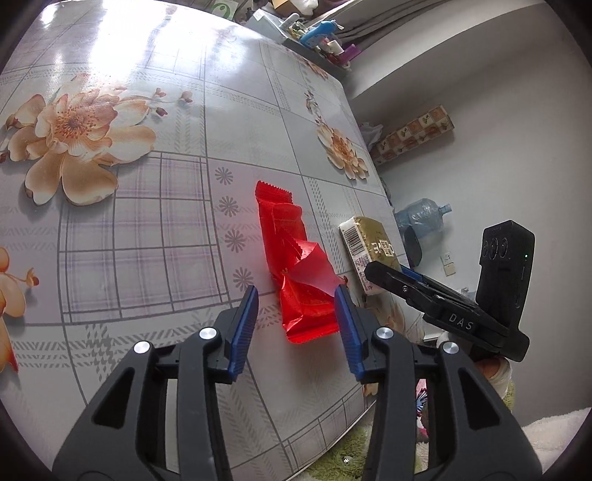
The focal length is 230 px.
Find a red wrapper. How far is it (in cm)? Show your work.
Location: (300, 269)
Endpoints: (268, 265), (323, 251)
Span in pixels = √((323 - 268)² + (265 - 251)²) = 57 px
True span ≈ 3.5 cm
Depth = focal length × true span / span in pixels = 230 × 3.5 / 57 = 14.1 cm
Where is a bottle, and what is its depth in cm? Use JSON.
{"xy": [422, 214], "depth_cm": 136.3}
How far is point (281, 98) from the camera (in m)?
0.250
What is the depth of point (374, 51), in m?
1.017
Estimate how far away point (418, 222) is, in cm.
138.7
